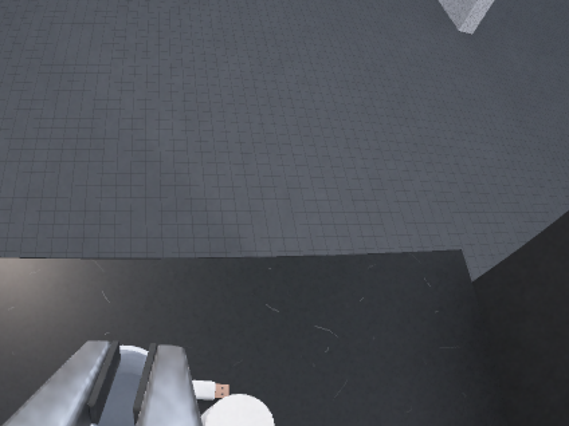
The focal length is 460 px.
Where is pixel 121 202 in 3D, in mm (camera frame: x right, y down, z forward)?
(-426, -26, 1155)

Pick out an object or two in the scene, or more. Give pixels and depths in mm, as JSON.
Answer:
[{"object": "USB stick", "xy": [210, 390], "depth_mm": 357}]

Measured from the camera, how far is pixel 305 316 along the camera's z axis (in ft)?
1.394

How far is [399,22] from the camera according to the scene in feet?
6.701

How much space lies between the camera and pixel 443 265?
1.652 ft

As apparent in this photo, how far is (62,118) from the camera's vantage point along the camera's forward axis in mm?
1236

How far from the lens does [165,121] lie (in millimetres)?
1335

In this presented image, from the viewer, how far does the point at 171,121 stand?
1.341 meters

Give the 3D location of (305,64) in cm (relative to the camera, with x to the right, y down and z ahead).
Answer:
(8.5, -54.8, 165.4)

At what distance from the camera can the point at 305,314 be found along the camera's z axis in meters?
0.426

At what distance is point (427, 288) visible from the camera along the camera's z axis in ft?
1.579

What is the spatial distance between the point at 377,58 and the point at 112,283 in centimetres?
168.3
